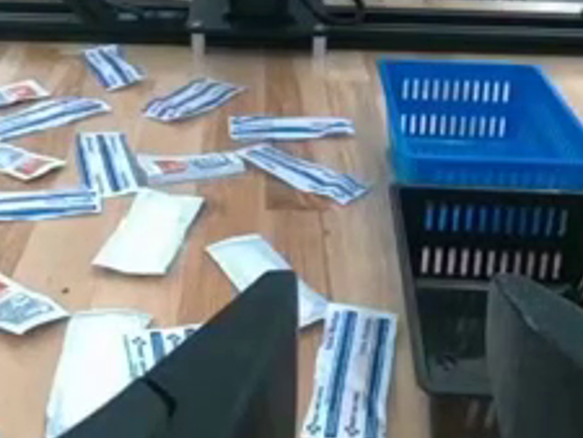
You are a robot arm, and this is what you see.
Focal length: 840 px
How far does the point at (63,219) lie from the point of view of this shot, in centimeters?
~48.2 centimeters.

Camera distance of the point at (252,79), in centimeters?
~67.9 centimeters.

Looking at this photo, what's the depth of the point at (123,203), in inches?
~19.6 inches.

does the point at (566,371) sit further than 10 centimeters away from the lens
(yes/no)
No.

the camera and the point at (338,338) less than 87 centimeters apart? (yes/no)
Yes.

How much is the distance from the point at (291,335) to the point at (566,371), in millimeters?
~29 millimeters.

